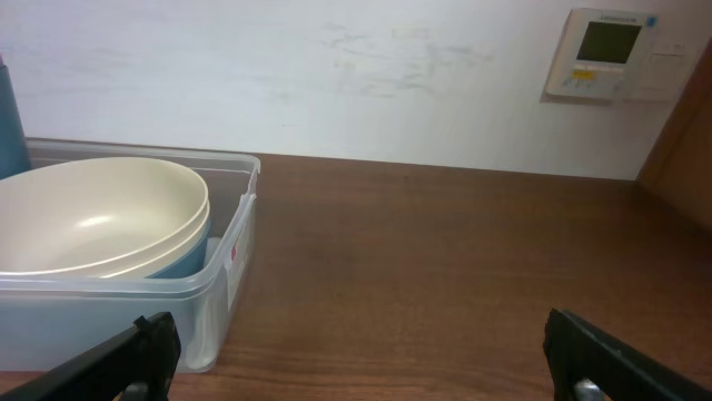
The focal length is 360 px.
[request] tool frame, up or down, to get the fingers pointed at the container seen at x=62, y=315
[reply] It's down in the gripper's frame.
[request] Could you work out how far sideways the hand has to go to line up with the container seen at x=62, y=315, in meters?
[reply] About 0.173 m left, I think.
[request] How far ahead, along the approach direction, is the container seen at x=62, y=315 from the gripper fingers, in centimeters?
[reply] 9.2 cm in the pointing direction.
